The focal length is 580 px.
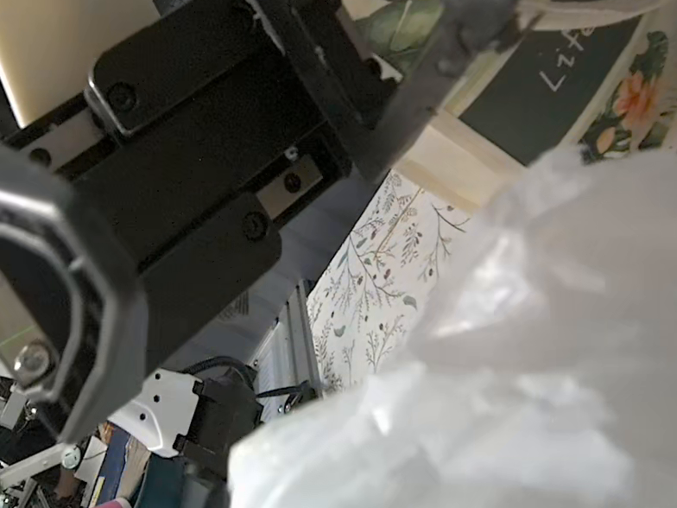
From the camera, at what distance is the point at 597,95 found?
35.3cm

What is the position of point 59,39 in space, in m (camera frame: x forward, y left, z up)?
(0.139, 0.074, 0.053)

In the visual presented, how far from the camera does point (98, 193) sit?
0.14 metres

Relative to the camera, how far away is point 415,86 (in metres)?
0.13

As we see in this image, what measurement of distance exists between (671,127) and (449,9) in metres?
0.34

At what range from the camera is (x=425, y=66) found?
0.399 feet

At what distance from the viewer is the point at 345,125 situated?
0.16 meters

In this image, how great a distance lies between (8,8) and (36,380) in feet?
0.28

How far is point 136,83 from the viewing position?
137 mm

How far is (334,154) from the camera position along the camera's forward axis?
0.18 m

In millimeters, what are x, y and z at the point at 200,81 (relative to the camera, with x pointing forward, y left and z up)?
(146, 37, 43)

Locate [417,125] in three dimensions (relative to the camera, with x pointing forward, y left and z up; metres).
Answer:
(0.137, -0.017, 0.028)

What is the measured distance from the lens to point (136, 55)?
0.14 meters

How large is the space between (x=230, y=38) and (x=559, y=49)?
0.779 ft

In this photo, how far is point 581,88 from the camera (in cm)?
34.7
